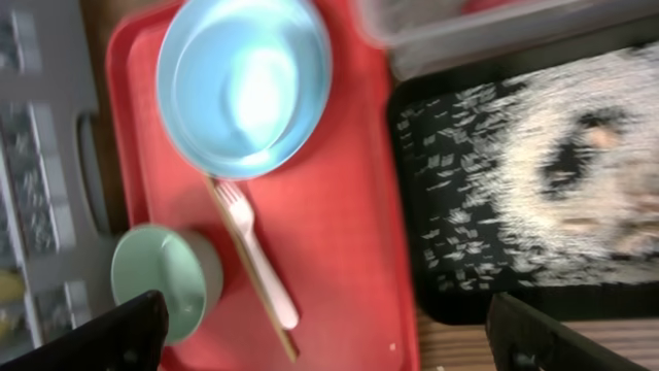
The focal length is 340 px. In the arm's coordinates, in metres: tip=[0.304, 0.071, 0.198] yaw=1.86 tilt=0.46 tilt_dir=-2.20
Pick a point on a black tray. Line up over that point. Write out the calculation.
Black tray: at (573, 303)
Spot straight below the gripper: (394, 213)
Gap right in the picture: about 0.131 m
Gap up in the picture: about -0.061 m
Picture right, in the arm's axes = (cos(yaw), sin(yaw)) = (cos(1.86), sin(1.86)) = (-0.285, 0.958)
Picture up, in the arm's axes = (-sin(yaw), cos(yaw)) = (-0.958, -0.285)
Move = gap right * picture right + gap up * picture up = 0.131 * (-0.285, 0.958) + (-0.061) * (-0.958, -0.285) = (0.021, 0.143) m
New position = tip + move = (0.304, 0.071) + (0.021, 0.143) = (0.325, 0.214) m
Length of the move = sqrt(0.021^2 + 0.143^2) = 0.145 m
Lined up to begin with (within 0.02 m)? 0.145 >= 0.02, so no
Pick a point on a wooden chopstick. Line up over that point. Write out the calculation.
Wooden chopstick: at (284, 338)
Spot straight below the gripper: (394, 213)
Gap right in the picture: about -0.107 m
Gap up in the picture: about -0.136 m
Picture right, in the arm's axes = (cos(yaw), sin(yaw)) = (cos(1.86), sin(1.86)) = (-0.285, 0.958)
Picture up, in the arm's axes = (-sin(yaw), cos(yaw)) = (-0.958, -0.285)
Move = gap right * picture right + gap up * picture up = -0.107 * (-0.285, 0.958) + (-0.136) * (-0.958, -0.285) = (0.161, -0.064) m
New position = tip + move = (0.304, 0.071) + (0.161, -0.064) = (0.465, 0.007) m
Length of the move = sqrt(0.161^2 + (-0.064)^2) = 0.173 m
Lined up to begin with (within 0.02 m)? 0.173 >= 0.02, so no
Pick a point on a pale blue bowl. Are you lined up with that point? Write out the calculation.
Pale blue bowl: at (245, 58)
Spot straight below the gripper: (394, 213)
Gap right in the picture: about -0.145 m
Gap up in the picture: about 0.140 m
Picture right, in the arm's axes = (cos(yaw), sin(yaw)) = (cos(1.86), sin(1.86)) = (-0.285, 0.958)
Picture up, in the arm's axes = (-sin(yaw), cos(yaw)) = (-0.958, -0.285)
Move = gap right * picture right + gap up * picture up = -0.145 * (-0.285, 0.958) + 0.140 * (-0.958, -0.285) = (-0.093, -0.179) m
New position = tip + move = (0.304, 0.071) + (-0.093, -0.179) = (0.211, -0.108) m
Length of the move = sqrt((-0.093)^2 + (-0.179)^2) = 0.202 m
Lined up (within 0.02 m)? 0.202 >= 0.02, so no
